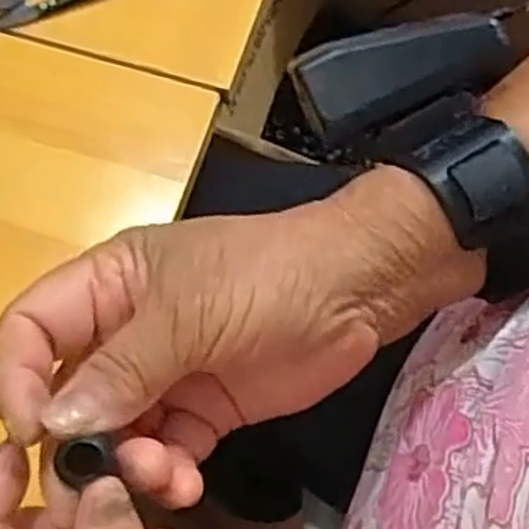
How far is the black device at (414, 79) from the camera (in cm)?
28.6
